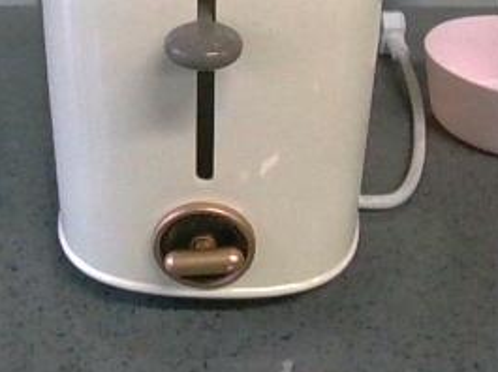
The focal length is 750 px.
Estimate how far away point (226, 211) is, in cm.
27.8
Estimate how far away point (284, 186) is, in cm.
27.8
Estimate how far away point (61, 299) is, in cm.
32.2
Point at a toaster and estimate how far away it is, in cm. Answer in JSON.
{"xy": [211, 19], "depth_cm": 24.6}
